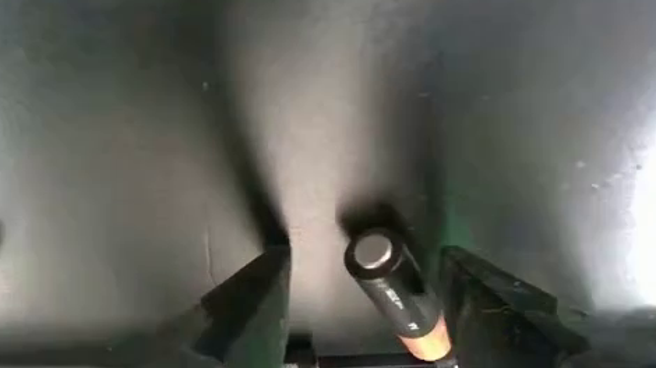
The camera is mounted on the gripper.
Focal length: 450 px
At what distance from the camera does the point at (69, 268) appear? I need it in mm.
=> Roughly 100 millimeters from the viewpoint.
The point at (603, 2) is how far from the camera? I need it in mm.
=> Somewhere near 74 millimeters.
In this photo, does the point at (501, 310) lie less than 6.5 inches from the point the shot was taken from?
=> Yes.
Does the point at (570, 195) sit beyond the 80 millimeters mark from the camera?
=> Yes.
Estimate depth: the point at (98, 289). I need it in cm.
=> About 10.7 centimeters.
